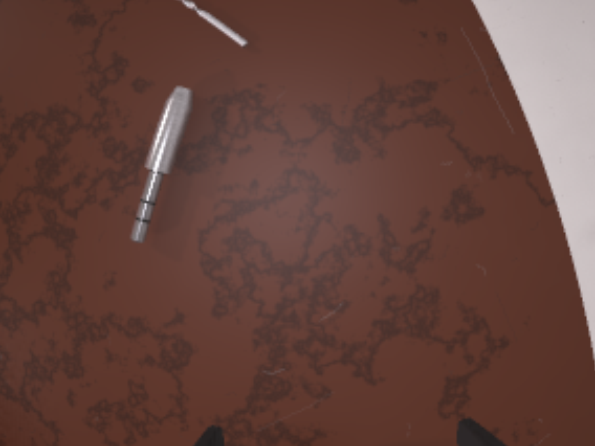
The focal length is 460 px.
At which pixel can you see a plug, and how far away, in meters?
(162,155), 0.173 meters

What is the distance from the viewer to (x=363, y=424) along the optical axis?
187mm

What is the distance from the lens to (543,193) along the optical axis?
0.180 m

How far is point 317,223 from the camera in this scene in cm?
18.4

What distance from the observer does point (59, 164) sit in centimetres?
18.6

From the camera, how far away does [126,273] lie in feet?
0.615

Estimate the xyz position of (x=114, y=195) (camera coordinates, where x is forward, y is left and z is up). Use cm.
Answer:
(18.6, 7.8, 1.3)

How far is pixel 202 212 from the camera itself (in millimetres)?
185

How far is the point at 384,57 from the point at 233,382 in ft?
0.495

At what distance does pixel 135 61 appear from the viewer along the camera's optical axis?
7.20 inches

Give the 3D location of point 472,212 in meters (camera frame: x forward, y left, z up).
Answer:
(0.182, -0.072, 0.006)

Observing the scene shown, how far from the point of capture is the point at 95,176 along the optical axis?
0.186m
